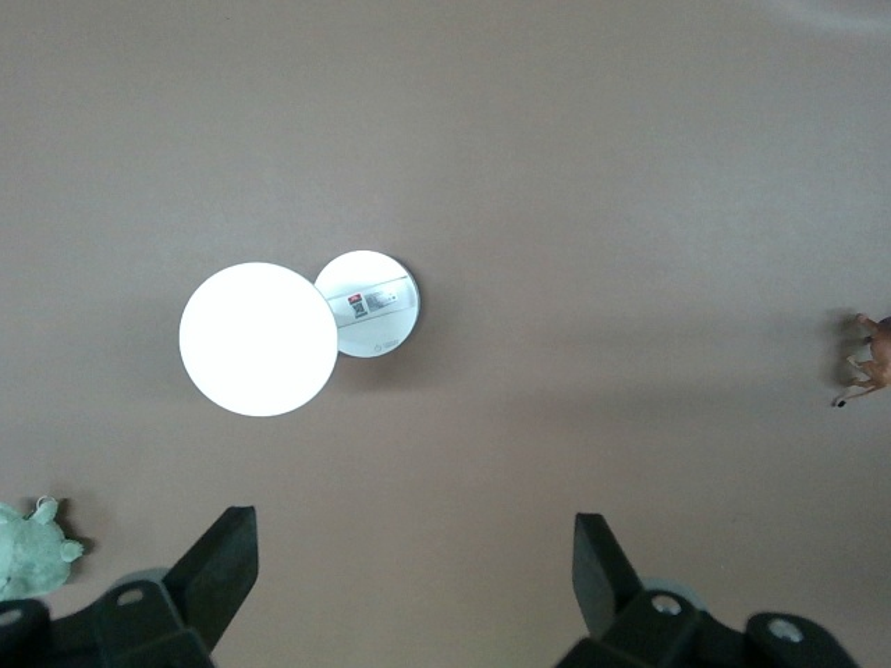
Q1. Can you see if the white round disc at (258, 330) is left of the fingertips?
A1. yes

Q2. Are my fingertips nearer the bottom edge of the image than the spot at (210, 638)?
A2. No.

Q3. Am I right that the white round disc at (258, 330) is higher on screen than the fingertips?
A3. Yes.

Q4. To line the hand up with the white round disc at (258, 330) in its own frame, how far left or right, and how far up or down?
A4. Go 134 mm to the left and 48 mm up.

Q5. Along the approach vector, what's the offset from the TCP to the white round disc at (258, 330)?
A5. Around 246 mm to go.

